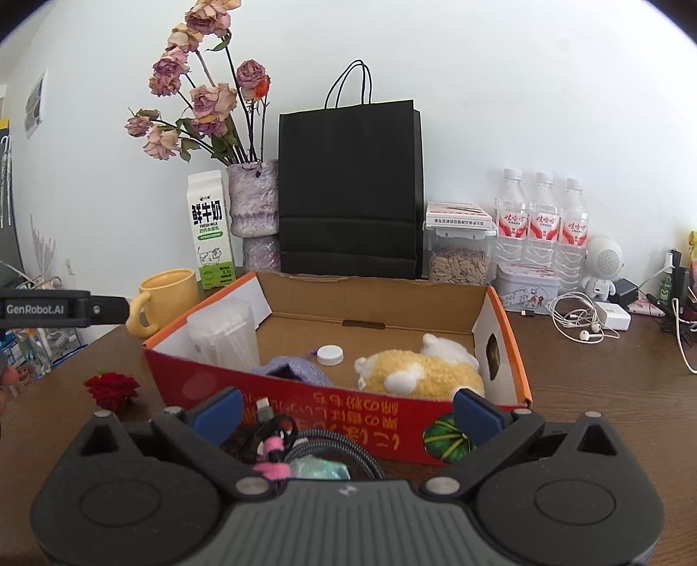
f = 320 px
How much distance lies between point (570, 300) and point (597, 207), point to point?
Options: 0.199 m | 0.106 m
0.199 m

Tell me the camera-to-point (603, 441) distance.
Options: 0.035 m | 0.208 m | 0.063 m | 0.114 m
0.063 m

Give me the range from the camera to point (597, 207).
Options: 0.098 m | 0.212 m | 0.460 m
0.460 m

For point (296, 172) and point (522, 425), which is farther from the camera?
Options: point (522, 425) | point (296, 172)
point (296, 172)

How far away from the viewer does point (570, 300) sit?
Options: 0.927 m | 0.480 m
0.480 m

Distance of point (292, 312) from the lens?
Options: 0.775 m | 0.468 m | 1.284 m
0.468 m

